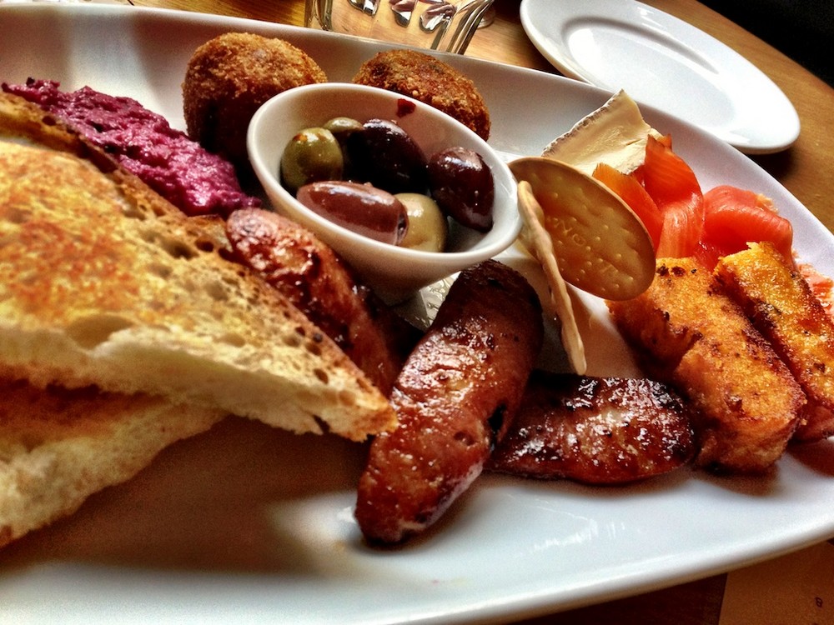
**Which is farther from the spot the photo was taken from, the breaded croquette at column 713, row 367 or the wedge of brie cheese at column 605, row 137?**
The wedge of brie cheese

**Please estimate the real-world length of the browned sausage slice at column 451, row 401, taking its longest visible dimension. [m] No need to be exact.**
0.08 m

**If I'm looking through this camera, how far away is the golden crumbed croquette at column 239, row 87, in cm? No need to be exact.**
32 cm

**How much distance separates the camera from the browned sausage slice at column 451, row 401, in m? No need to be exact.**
0.26 m

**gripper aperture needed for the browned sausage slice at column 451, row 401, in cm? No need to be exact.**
3 cm

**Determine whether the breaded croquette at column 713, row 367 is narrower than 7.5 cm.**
Yes

